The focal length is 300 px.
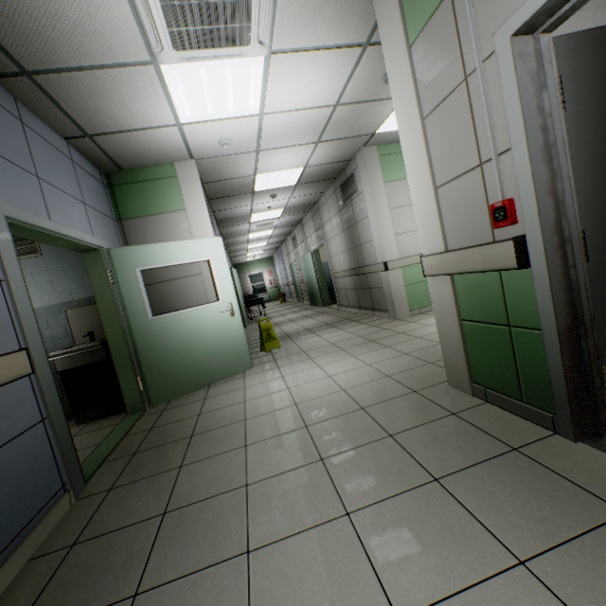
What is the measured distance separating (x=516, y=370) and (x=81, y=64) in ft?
13.1

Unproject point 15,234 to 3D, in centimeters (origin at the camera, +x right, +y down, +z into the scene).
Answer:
(-236, -56, 249)

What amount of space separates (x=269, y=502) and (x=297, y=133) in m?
4.59

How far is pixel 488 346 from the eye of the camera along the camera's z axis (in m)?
2.11

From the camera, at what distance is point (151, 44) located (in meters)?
2.40

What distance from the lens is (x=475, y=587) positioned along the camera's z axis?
3.48ft

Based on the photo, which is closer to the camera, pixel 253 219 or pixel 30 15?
pixel 30 15

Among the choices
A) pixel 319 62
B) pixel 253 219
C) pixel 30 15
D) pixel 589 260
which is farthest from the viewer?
pixel 253 219

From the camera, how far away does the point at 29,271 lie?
13.7ft

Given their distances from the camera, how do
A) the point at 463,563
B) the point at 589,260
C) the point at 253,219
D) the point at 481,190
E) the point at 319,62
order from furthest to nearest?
the point at 253,219, the point at 319,62, the point at 481,190, the point at 589,260, the point at 463,563

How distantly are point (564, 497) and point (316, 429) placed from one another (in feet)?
4.92

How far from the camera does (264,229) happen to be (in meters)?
11.4

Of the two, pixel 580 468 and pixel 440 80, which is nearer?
pixel 580 468

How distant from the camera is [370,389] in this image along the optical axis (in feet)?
9.57

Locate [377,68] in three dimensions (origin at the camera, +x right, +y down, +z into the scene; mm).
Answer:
(836, -2635, 3406)

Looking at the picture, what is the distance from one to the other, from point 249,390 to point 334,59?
147 inches

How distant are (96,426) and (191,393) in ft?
3.68

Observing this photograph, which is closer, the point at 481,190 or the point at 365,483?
the point at 365,483

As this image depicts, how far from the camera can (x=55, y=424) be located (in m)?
2.15

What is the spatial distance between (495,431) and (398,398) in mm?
825

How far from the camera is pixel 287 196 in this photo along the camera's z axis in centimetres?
768

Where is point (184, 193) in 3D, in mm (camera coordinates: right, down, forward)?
(-1786, -1644, 4555)

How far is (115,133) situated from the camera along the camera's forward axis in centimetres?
351
